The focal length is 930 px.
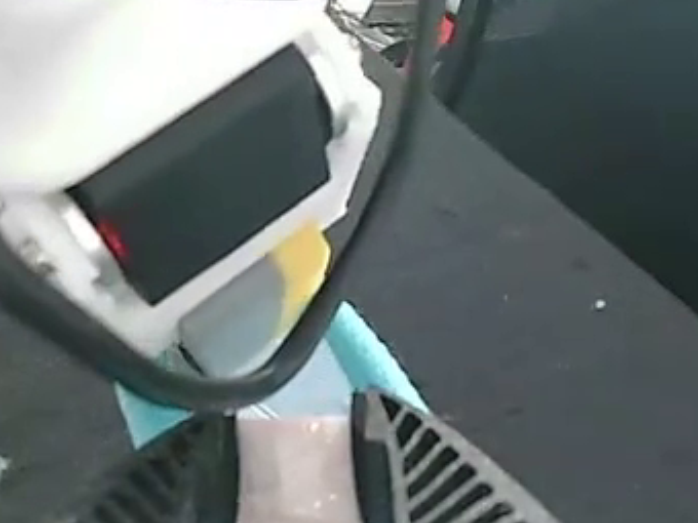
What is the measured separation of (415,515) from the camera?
0.345 feet

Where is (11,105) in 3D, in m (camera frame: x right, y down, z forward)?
(-0.045, -0.021, 0.125)

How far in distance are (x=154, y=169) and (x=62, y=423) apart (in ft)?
0.670

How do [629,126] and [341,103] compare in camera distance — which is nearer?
[341,103]

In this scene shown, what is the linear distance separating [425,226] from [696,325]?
5.60 inches

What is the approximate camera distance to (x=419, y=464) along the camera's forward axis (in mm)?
114

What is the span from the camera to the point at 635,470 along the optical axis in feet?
1.231

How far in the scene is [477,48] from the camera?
29.89 inches

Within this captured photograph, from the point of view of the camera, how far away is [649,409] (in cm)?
40.5

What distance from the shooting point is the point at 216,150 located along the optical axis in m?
0.139

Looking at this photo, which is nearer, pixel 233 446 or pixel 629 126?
pixel 233 446

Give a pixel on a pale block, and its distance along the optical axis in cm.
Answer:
[298,501], 13.0 cm

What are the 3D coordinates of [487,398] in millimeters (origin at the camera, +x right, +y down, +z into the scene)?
(57, 56, 380)

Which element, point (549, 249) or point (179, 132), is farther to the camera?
point (549, 249)

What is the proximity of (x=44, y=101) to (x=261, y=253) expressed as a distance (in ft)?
0.162

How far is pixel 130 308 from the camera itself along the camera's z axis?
0.485 feet

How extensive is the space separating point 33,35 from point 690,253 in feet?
2.206

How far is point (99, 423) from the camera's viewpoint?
31.8cm
